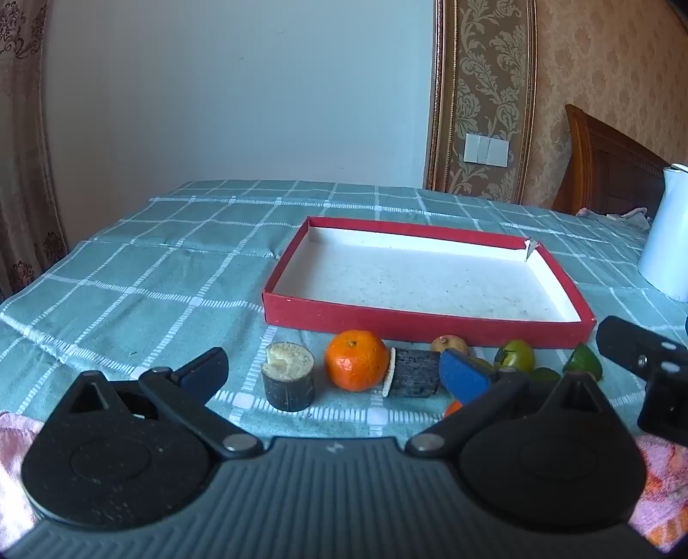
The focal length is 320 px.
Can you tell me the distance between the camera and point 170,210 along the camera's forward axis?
0.542 meters

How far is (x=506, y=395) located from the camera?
0.252 feet

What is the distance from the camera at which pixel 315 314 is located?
0.842 feet

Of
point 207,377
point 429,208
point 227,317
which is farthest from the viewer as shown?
point 429,208

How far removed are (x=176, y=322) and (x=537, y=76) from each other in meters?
1.282

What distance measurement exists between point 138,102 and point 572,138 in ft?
4.935

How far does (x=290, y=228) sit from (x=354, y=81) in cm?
58.3

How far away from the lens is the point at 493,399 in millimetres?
76

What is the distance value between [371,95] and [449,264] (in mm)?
657

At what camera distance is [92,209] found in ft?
2.729

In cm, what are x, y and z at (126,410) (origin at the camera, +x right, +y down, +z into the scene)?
(-5.3, 3.5, 6.3)

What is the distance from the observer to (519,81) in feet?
2.559

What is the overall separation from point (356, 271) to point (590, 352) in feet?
0.850

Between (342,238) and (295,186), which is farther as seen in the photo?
(295,186)

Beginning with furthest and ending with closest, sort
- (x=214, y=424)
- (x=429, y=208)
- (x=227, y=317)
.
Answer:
(x=429, y=208) → (x=227, y=317) → (x=214, y=424)

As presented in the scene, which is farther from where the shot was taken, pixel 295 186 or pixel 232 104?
pixel 232 104

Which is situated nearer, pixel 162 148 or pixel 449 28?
pixel 449 28

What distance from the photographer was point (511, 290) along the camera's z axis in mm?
335

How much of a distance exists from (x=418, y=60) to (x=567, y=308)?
2.637 ft

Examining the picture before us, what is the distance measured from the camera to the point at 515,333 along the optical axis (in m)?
0.238

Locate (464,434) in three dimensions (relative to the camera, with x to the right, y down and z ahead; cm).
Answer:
(3.0, 3.7, 6.2)

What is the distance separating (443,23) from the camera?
26.17 inches

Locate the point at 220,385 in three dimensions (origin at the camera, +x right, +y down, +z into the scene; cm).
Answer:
(-4.7, 4.8, 12.2)
